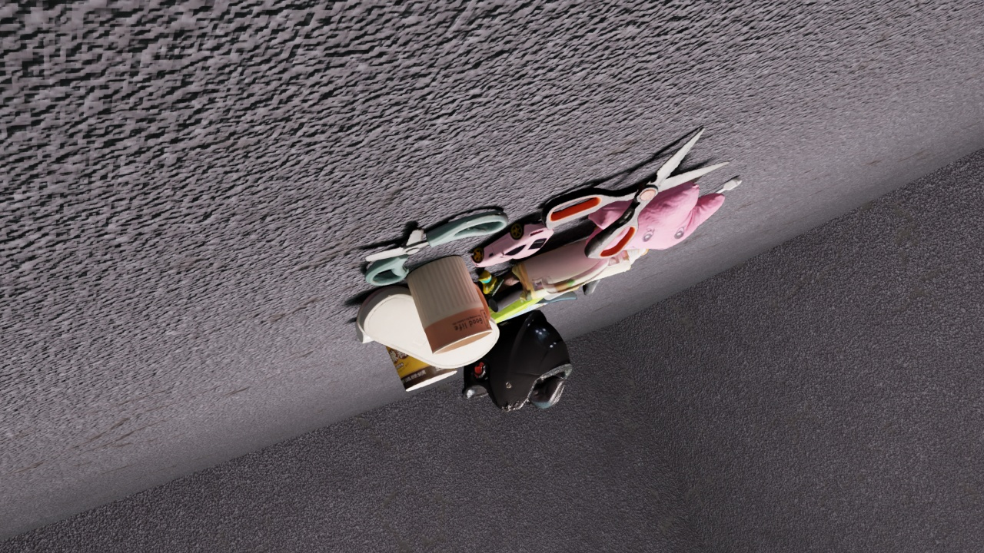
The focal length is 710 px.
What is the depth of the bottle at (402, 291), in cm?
107.5
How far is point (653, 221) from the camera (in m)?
0.895
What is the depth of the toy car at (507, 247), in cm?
88.8
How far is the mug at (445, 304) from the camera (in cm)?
91.3
